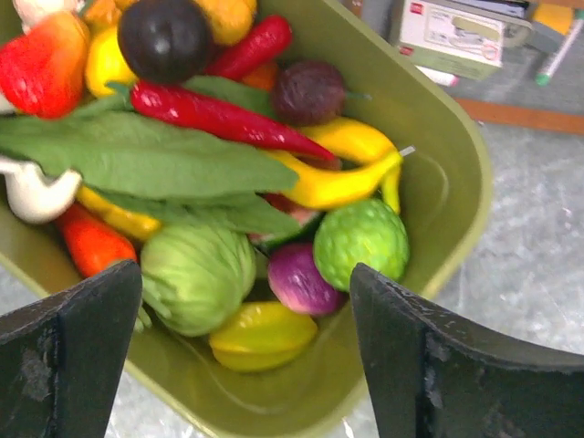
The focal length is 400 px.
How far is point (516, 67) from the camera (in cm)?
45.9
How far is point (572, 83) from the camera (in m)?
0.467
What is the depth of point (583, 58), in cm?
47.2
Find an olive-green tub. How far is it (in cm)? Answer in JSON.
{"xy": [288, 401], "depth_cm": 28.5}
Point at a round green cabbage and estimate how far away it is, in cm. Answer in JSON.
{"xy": [197, 257], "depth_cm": 29.0}
